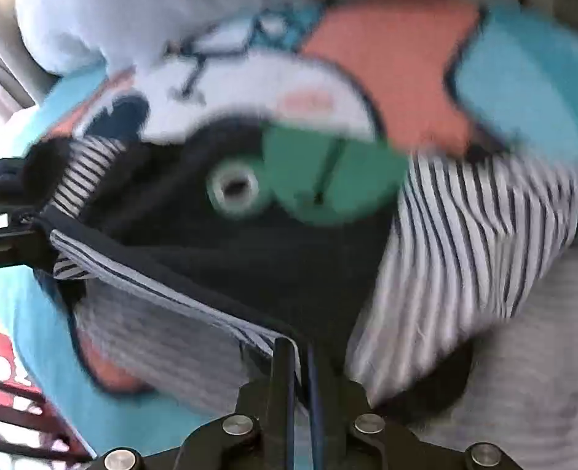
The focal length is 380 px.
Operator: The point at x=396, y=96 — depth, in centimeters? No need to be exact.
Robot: 22cm
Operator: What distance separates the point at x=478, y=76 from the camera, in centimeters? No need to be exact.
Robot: 20cm
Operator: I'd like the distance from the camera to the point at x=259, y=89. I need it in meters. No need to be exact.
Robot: 0.26m
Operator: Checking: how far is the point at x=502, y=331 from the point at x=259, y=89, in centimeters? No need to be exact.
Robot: 22cm
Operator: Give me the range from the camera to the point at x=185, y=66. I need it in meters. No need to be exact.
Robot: 0.33m
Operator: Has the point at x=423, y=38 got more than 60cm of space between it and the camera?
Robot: no
